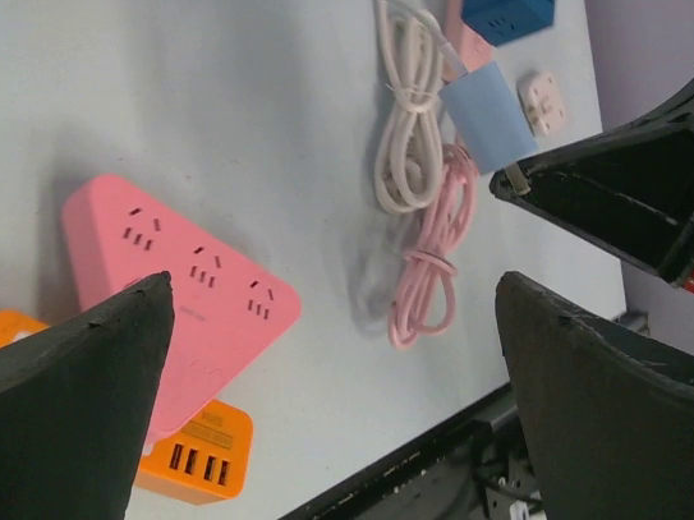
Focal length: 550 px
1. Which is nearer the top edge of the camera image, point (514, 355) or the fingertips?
The fingertips are closer to the top edge than point (514, 355).
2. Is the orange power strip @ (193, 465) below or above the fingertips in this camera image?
The orange power strip @ (193, 465) appears below the fingertips in the camera image.
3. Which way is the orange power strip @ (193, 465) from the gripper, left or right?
From what I can see, left.
